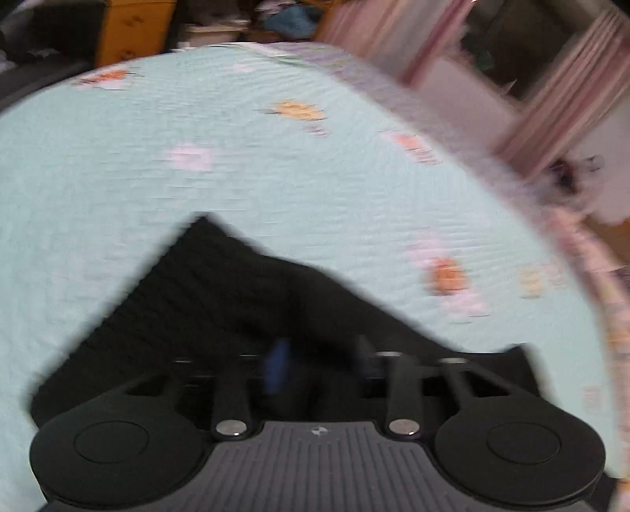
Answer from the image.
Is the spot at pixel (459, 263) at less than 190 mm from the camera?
no
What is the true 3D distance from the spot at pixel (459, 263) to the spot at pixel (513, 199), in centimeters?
around 85.2 cm
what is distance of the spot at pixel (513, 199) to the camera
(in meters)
around 0.973 m
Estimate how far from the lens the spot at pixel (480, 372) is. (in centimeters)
around 7.9 cm
